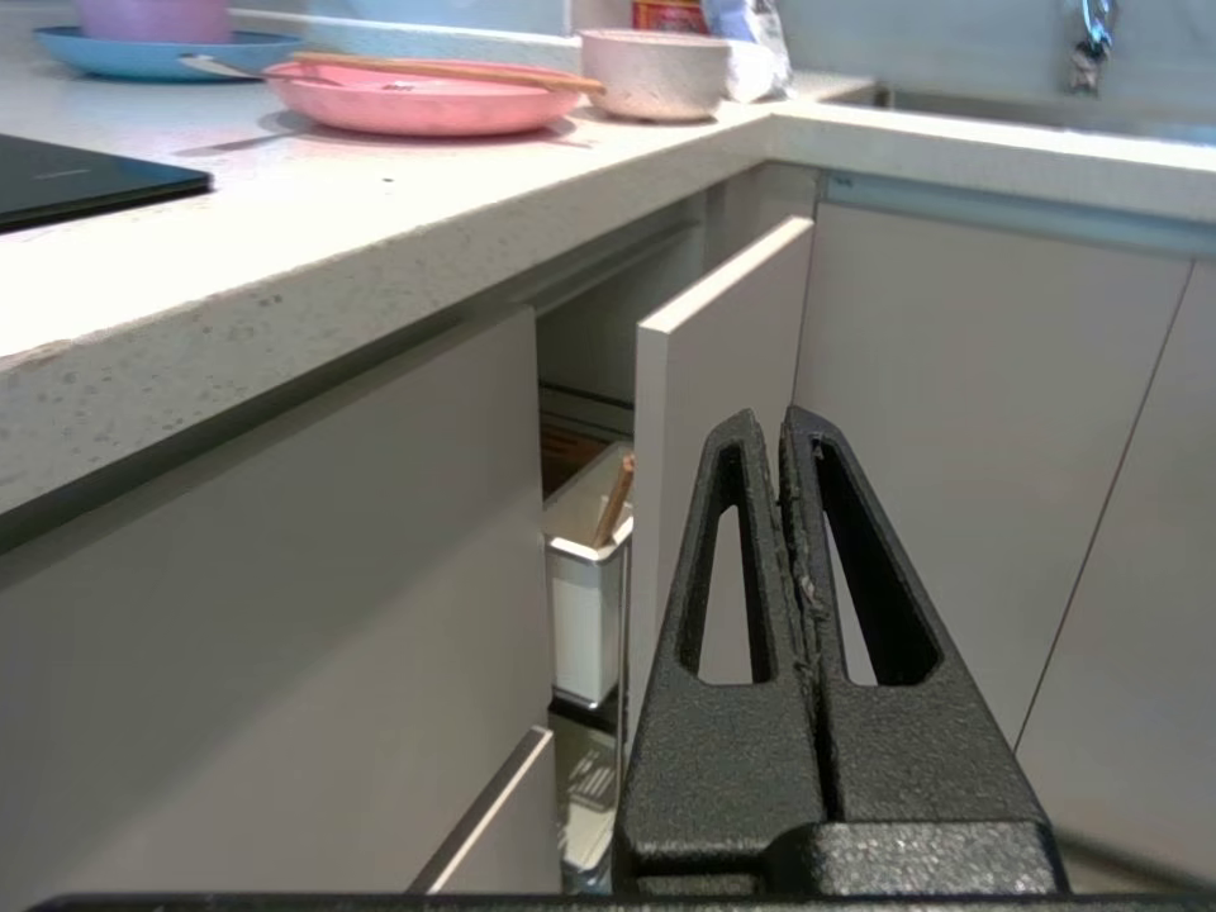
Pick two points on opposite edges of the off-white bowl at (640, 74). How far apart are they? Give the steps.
Real size ≈ 10.7 cm
Edges: (584, 70), (727, 81)
Size in pixels = √((727 − 584)² + (81 − 70)²) = 143 px
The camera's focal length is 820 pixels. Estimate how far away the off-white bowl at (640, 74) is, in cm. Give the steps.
Distance = focal length × real size / size in pixels = 820 × 10.7 / 143 = 61.4 cm
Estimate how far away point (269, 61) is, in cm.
70.2
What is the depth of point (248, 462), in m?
0.322
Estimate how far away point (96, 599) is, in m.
0.275
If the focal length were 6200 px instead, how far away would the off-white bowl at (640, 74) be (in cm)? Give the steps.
Distance = focal length × real size / size in pixels = 6200 × 10.7 / 143 = 463.9 cm
